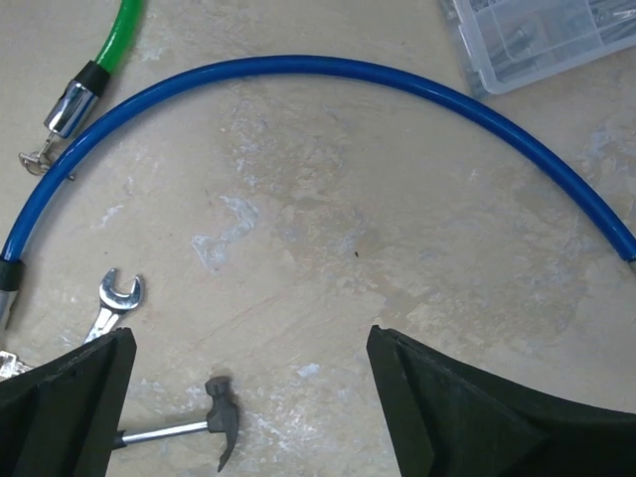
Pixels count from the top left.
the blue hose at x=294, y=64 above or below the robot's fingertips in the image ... Above.
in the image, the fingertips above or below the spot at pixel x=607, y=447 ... Above.
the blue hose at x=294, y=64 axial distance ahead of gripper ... 9 in.
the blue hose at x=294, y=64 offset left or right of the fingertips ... 1 in to the right.
